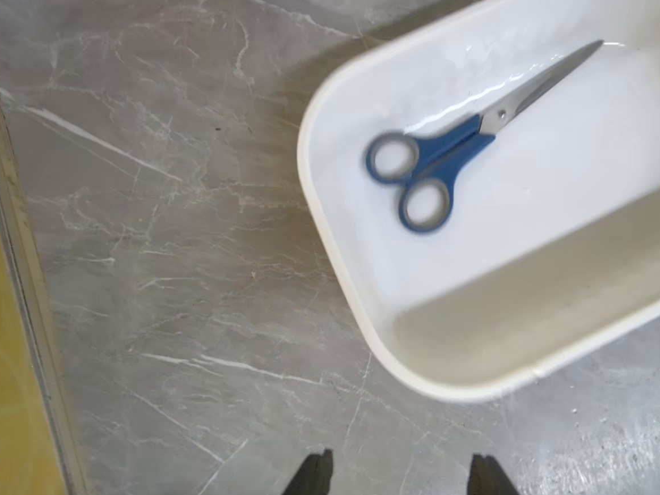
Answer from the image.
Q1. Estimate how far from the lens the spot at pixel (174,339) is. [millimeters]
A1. 275

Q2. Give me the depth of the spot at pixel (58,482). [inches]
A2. 12.3

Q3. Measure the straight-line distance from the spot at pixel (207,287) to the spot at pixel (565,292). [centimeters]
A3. 23.4

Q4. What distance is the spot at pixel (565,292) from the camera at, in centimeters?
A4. 21.4

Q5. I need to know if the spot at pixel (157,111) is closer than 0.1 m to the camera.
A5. no

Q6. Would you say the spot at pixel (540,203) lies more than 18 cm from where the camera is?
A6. yes

